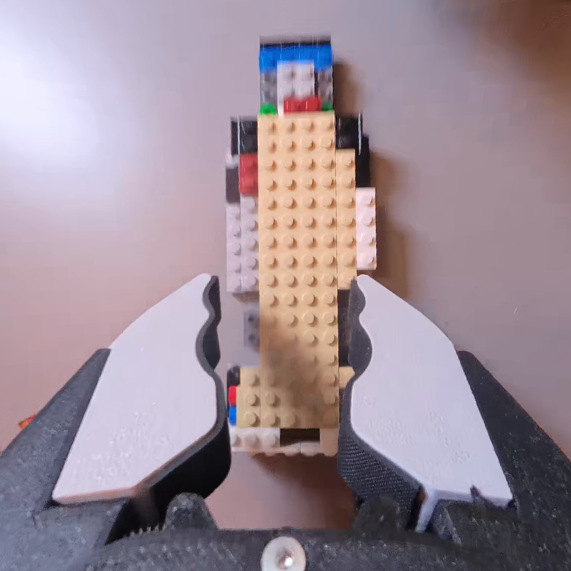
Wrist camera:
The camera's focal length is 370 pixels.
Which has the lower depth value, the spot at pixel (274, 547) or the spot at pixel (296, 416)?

Should be the spot at pixel (274, 547).

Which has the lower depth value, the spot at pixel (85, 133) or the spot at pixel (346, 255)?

Should be the spot at pixel (346, 255).

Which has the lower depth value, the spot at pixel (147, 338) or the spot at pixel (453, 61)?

Should be the spot at pixel (147, 338).

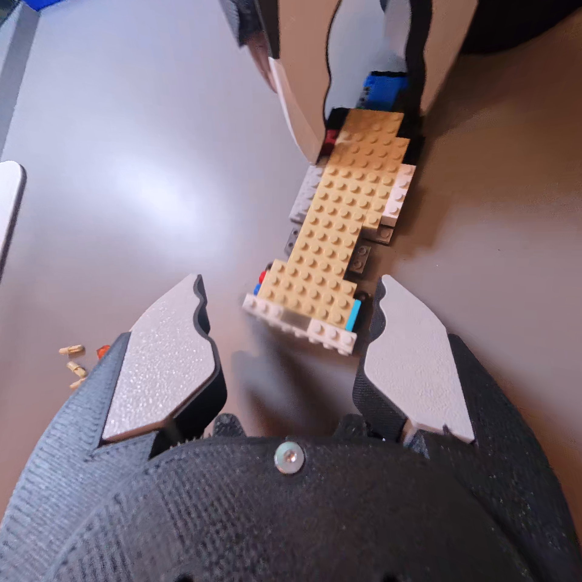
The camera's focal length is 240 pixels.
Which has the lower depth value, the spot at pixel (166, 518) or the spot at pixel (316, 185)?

Should be the spot at pixel (166, 518).

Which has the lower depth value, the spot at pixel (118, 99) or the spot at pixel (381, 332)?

Should be the spot at pixel (381, 332).

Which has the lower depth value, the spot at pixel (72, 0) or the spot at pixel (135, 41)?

Should be the spot at pixel (135, 41).

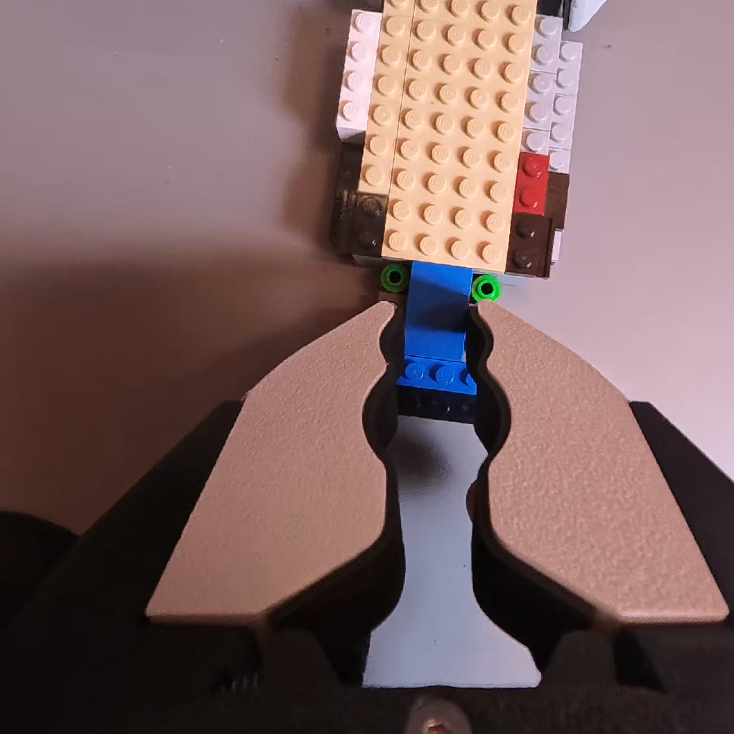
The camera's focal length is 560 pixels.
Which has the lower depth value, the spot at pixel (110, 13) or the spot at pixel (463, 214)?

Should be the spot at pixel (463, 214).

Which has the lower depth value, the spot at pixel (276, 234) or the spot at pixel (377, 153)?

Should be the spot at pixel (377, 153).

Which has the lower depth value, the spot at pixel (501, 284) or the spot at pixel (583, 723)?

Should be the spot at pixel (583, 723).

